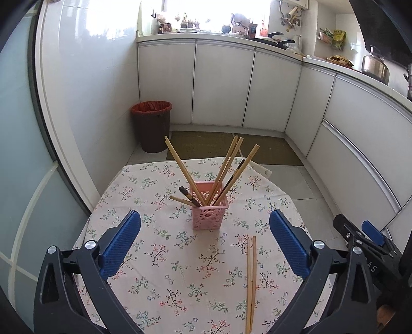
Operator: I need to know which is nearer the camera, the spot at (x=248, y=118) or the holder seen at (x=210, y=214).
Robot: That's the holder seen at (x=210, y=214).
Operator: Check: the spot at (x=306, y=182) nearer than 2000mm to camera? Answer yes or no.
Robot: yes
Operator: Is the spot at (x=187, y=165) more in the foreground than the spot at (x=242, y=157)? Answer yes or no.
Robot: yes
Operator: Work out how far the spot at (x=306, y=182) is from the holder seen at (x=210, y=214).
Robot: I'd say 882mm.
